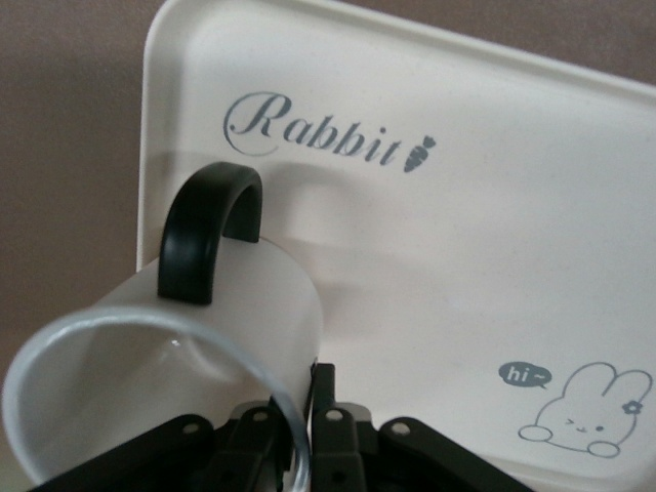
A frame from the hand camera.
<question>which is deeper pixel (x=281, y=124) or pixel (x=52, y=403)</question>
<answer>Of pixel (x=281, y=124) and pixel (x=52, y=403), the one sitting further away is pixel (x=281, y=124).</answer>
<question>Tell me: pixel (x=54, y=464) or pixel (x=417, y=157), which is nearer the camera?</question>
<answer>Between pixel (x=54, y=464) and pixel (x=417, y=157), the one closer to the camera is pixel (x=54, y=464).</answer>
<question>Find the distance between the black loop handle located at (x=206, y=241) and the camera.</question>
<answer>The photo places the black loop handle located at (x=206, y=241) at a depth of 10.6 centimetres.</answer>
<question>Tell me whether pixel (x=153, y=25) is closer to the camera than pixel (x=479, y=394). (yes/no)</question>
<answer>yes</answer>
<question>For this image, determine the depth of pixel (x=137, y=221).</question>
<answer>The estimated depth of pixel (x=137, y=221) from the camera is 18.9 centimetres.</answer>
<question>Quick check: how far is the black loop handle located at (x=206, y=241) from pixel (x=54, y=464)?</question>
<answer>The actual distance between the black loop handle located at (x=206, y=241) and pixel (x=54, y=464) is close to 9.1 centimetres.</answer>
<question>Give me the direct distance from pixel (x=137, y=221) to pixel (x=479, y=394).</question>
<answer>From pixel (x=137, y=221) to pixel (x=479, y=394) it is 19.8 centimetres.</answer>
